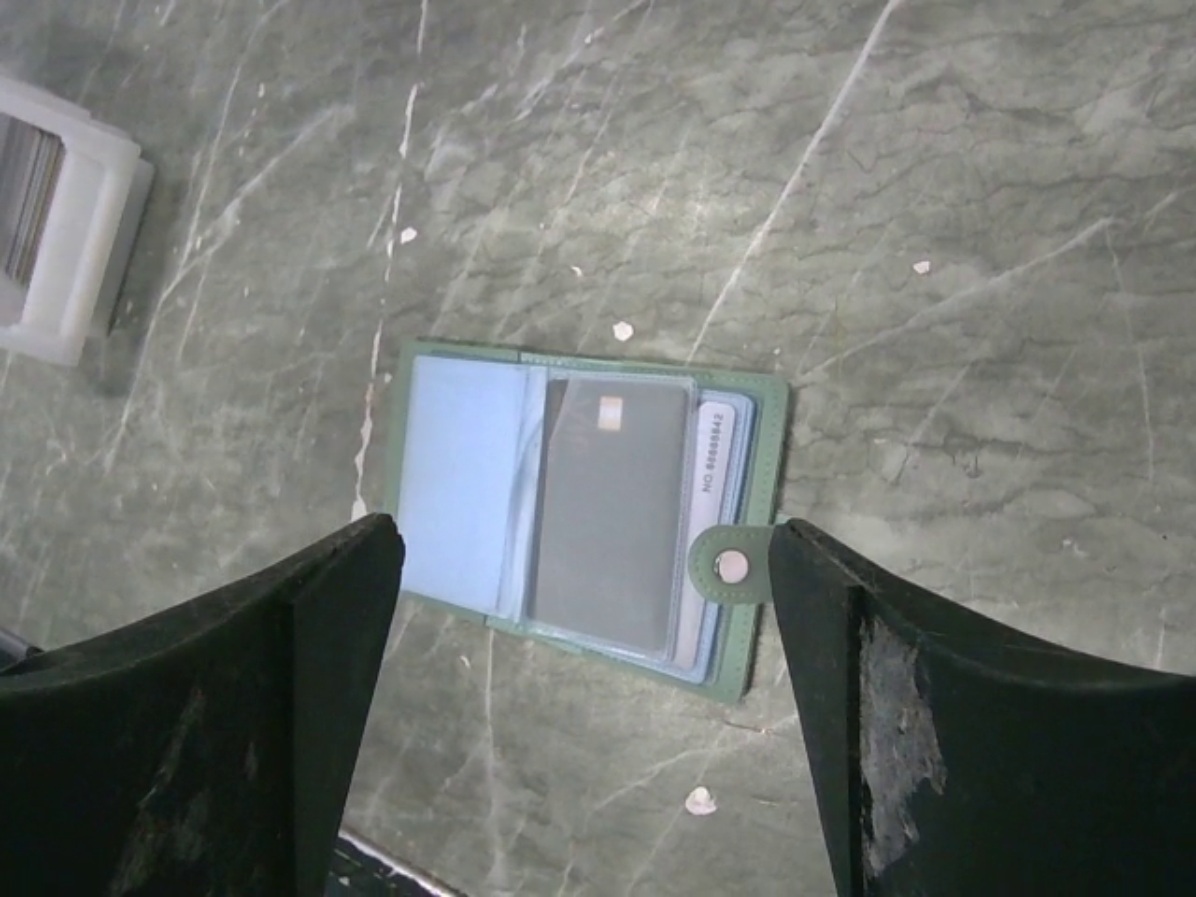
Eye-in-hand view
Figure out the length of the dark credit card. Answer in inches.
3.6 inches

need distance the white tray near (85, 245) to the dark credit card near (608, 496)
Answer in inches.
11.9 inches

